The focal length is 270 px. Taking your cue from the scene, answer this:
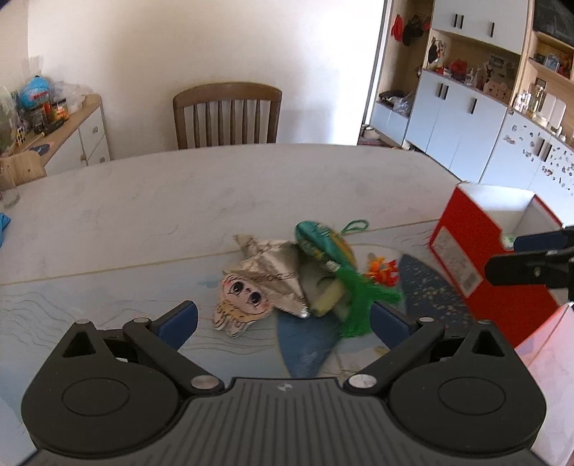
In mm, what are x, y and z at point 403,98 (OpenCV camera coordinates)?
(1245, -1506, 2362)

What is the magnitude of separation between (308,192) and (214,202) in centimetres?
15.0

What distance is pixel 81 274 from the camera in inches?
10.33

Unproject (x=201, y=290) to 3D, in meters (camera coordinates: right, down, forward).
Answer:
(-0.088, 0.053, 0.273)

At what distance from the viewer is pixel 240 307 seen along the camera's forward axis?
231mm

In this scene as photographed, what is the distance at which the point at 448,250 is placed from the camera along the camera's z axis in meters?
0.318

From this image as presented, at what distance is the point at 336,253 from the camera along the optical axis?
27.7 centimetres

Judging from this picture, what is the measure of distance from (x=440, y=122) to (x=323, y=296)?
2438 millimetres

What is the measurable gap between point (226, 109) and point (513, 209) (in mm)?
1058

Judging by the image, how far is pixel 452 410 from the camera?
0.134ft

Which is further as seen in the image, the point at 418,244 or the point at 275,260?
the point at 418,244

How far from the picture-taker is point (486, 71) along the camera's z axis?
1515mm

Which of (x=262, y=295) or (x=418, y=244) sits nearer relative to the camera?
(x=262, y=295)

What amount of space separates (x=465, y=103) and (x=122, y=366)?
8.180 feet

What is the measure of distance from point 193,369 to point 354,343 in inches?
8.36

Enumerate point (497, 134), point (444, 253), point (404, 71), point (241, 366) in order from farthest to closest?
1. point (404, 71)
2. point (497, 134)
3. point (444, 253)
4. point (241, 366)

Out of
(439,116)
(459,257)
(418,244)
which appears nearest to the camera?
(459,257)

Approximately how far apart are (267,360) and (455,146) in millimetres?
2397

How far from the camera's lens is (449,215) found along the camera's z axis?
312 mm

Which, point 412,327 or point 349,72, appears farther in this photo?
point 349,72

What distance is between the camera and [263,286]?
25.5 cm

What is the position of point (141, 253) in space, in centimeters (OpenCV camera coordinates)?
(-17.7, 1.6, 29.9)

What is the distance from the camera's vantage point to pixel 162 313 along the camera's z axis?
24.6 cm
